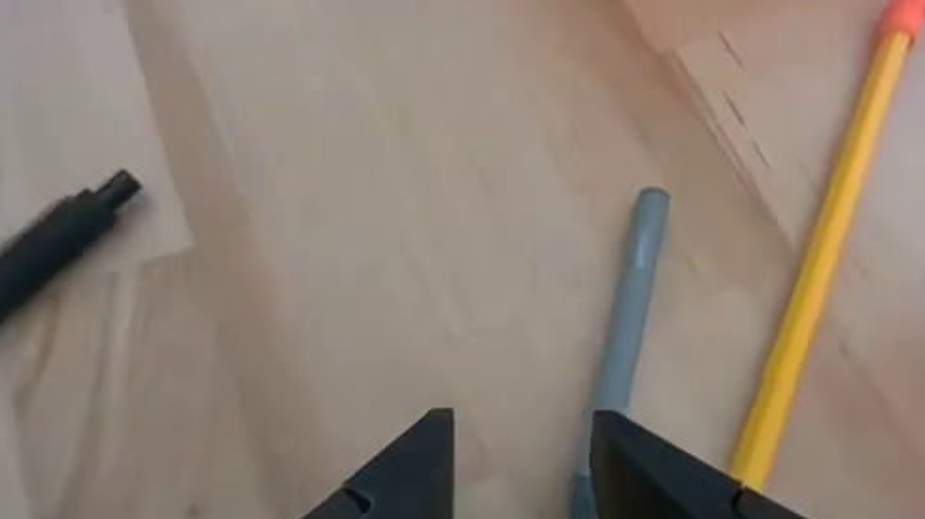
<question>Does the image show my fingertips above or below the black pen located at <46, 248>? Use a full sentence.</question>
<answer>The fingertips appear below the black pen located at <46, 248> in the image.</answer>
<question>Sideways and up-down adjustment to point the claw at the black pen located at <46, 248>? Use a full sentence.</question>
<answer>You point straight at the black pen located at <46, 248> after moving 10.8 cm left and 2.4 cm up.</answer>
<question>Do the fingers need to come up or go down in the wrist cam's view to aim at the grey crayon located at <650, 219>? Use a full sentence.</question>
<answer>In this camera frame, the fingers aim at the grey crayon located at <650, 219> once they move up.</answer>
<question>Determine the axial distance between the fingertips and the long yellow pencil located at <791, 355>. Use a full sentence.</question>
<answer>Along where the gripper points, the separation between its tips and the long yellow pencil located at <791, 355> is 3.4 cm.</answer>
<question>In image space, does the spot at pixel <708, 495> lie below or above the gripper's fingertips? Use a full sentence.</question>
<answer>In the 2D image, the spot at pixel <708, 495> is below the gripper's fingertips.</answer>
